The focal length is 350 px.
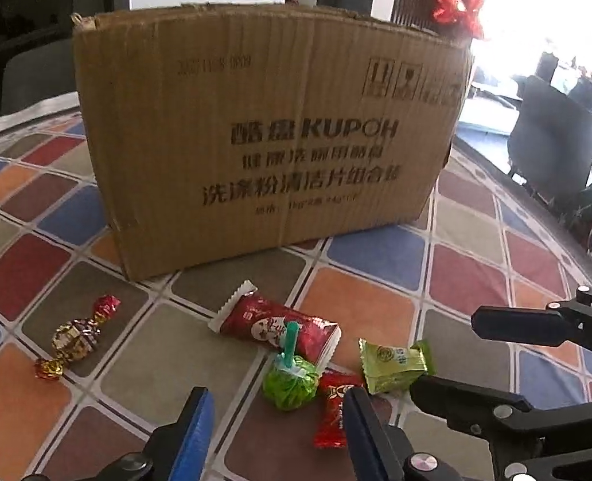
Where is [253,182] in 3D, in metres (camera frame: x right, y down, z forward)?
(-0.023, -0.032, 0.192)

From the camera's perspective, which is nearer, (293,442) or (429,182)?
(293,442)

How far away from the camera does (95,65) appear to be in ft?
0.37

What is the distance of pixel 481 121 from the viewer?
8.470 ft

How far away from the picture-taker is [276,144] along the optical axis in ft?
0.59

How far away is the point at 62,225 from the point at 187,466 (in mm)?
245

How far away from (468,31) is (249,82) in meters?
2.85

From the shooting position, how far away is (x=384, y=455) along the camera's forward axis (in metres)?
0.07

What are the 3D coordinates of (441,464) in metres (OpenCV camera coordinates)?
(0.036, 0.051, 0.066)

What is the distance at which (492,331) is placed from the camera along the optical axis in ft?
0.54

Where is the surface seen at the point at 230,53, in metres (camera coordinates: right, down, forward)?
(-0.027, -0.084, 0.138)

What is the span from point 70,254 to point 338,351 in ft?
0.65

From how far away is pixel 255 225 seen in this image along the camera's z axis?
0.21 metres

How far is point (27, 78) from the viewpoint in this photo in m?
0.48

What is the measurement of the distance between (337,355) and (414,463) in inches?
4.63

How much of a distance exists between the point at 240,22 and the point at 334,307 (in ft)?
0.54

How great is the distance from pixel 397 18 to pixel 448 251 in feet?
8.53

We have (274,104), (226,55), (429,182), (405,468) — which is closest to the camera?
(405,468)

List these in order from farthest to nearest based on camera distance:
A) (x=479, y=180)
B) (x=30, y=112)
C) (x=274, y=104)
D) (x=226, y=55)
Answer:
1. (x=30, y=112)
2. (x=479, y=180)
3. (x=274, y=104)
4. (x=226, y=55)

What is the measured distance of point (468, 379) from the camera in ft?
0.59

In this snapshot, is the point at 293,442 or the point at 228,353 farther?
the point at 228,353

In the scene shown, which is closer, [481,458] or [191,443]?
[191,443]

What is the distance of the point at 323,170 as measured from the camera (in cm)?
20.7
